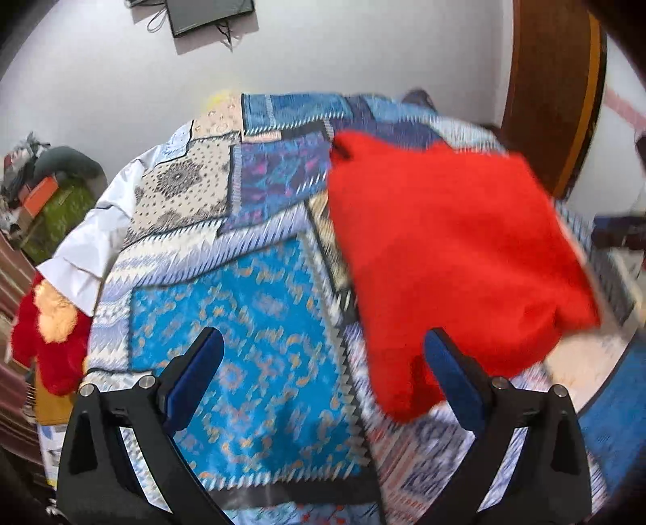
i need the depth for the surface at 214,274 approx. 289 mm
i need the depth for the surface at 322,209 approx. 290 mm
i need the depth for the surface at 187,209 approx. 371 mm
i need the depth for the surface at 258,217 approx. 320 mm
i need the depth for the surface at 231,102 approx. 504 mm
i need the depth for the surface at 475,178 approx. 190 mm
